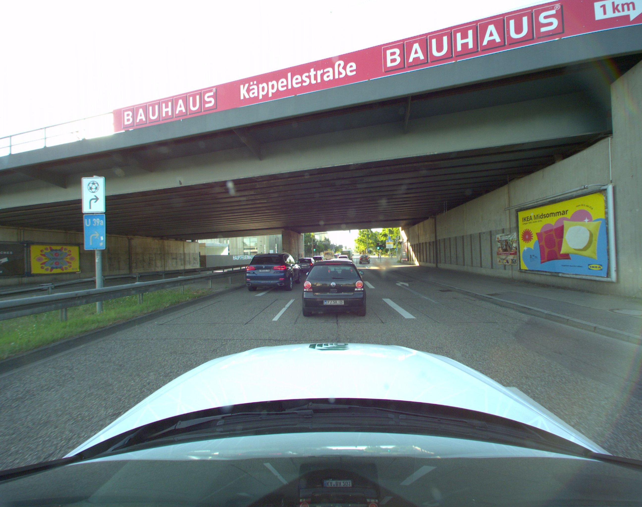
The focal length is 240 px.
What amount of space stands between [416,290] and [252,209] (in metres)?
12.5

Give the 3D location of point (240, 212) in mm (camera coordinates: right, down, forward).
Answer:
(-6630, -3053, 18679)

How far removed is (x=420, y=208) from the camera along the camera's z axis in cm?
1961

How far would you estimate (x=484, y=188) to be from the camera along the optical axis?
45.6 feet

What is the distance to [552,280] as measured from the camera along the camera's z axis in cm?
906

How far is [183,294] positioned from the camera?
8599mm

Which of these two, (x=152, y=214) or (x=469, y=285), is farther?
(x=152, y=214)

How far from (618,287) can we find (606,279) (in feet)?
0.96

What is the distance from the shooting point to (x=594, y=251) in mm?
7344

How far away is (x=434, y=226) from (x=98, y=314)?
2191 cm

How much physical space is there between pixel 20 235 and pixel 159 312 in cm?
2481

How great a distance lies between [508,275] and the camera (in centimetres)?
1159

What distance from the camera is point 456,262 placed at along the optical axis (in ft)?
56.2

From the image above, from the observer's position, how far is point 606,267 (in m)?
6.99

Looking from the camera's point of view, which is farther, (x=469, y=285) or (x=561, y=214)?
(x=469, y=285)

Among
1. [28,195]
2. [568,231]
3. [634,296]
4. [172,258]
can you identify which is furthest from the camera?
[172,258]

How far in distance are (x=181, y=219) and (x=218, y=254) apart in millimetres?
32065

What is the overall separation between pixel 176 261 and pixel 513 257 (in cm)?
4137

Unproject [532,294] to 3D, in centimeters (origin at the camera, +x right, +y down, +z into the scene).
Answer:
(653, 132, 758)

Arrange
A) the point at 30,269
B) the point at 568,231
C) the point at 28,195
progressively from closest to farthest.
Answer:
1. the point at 568,231
2. the point at 28,195
3. the point at 30,269

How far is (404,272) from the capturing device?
18.5 meters

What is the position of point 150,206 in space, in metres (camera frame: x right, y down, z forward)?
(-11.45, -2.95, 15.69)

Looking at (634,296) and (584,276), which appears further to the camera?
(584,276)
